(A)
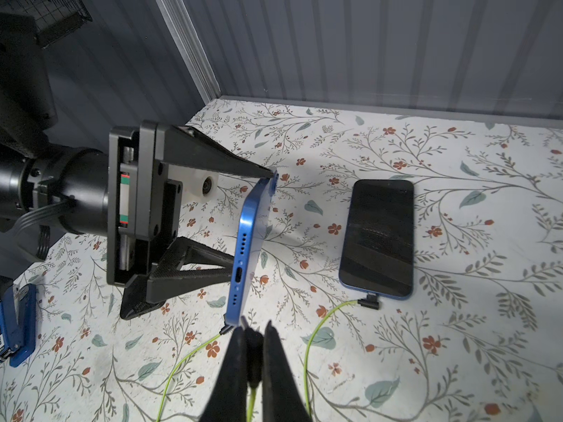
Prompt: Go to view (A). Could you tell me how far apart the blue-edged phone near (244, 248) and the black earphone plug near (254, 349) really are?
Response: Somewhere around 45 mm.

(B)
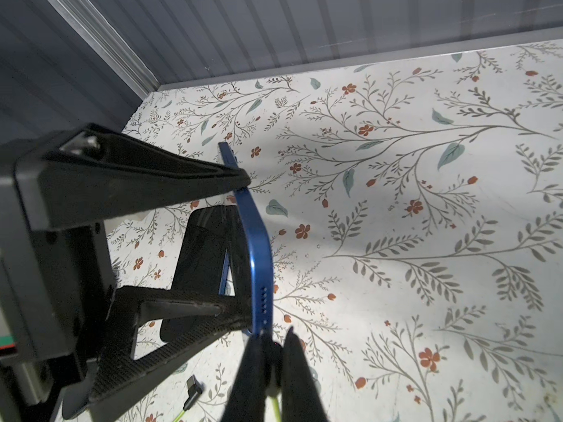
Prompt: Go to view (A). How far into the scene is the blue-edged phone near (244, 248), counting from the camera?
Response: Somewhere near 118 mm.

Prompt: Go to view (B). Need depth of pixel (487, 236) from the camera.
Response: I'd estimate 220 mm.

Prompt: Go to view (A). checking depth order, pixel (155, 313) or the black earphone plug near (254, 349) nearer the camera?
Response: The black earphone plug near (254, 349) is closer.

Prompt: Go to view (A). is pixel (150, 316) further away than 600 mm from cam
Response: no

